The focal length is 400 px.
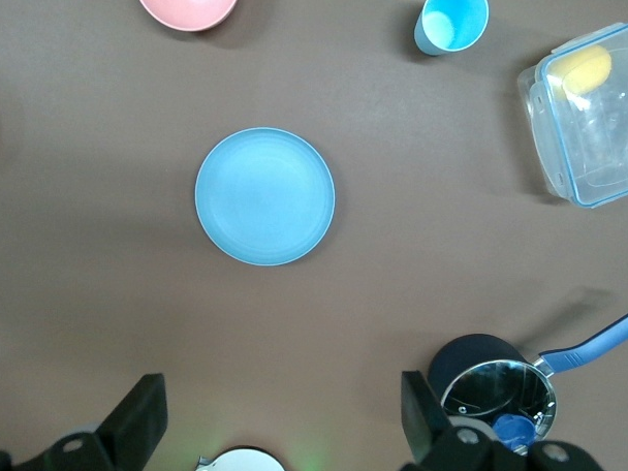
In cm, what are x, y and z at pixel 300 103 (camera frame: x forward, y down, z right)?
(55.9, -18.5, -2.0)

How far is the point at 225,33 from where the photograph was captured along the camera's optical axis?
537mm

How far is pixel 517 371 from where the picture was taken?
1.892ft

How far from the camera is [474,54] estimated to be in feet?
1.774

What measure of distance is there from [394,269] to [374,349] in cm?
14.0

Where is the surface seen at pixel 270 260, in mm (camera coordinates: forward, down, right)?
(599, 38, -66)

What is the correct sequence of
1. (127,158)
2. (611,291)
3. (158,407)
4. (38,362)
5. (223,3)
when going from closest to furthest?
(158,407), (223,3), (127,158), (611,291), (38,362)

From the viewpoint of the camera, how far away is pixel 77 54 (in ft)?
1.788

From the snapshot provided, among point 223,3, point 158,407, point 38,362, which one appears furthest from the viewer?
point 38,362

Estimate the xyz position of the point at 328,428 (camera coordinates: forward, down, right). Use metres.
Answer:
(0.688, 0.332, 0.026)

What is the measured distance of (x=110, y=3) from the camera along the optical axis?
529mm

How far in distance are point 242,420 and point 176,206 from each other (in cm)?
38.3

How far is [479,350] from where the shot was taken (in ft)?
1.970

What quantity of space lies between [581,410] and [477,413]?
21.5cm

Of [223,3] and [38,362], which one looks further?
[38,362]

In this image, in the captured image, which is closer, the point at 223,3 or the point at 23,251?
the point at 223,3

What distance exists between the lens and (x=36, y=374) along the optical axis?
0.670 m

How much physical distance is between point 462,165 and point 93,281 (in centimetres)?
59.1

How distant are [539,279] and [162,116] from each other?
61.5 cm

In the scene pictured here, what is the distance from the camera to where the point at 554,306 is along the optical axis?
0.628m

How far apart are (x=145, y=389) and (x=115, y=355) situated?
611 millimetres

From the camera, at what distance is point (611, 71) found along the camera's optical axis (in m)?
0.502

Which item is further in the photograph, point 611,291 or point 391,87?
point 611,291
